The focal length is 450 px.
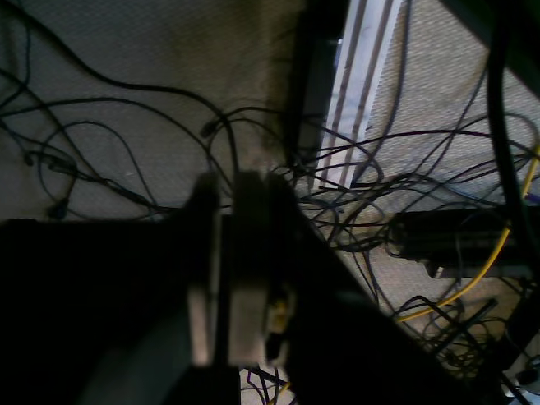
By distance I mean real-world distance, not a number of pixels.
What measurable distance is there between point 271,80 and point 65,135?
33.7 cm

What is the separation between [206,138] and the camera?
0.716 m

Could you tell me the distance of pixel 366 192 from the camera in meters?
0.790

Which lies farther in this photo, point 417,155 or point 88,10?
point 417,155

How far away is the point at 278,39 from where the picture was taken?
2.043ft

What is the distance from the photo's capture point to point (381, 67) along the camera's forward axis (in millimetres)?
644

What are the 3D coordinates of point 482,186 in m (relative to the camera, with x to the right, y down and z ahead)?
(0.359, -0.024, 0.795)

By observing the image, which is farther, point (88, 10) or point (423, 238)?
point (423, 238)

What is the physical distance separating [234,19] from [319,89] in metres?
0.149

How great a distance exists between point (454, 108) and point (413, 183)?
5.57 inches

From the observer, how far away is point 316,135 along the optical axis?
707 millimetres

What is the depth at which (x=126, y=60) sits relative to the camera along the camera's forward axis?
2.069 ft

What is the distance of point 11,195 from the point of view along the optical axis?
0.773 m

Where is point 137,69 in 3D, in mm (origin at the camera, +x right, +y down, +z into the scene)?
(-191, -189, 640)

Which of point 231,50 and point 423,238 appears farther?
point 423,238

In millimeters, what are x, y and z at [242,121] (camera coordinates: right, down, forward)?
(-44, -124, 701)

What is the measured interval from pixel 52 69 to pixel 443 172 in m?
0.631

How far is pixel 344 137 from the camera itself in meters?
0.710

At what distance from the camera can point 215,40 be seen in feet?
2.034

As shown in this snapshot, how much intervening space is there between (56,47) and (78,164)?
19.7cm

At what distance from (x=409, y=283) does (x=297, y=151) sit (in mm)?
406
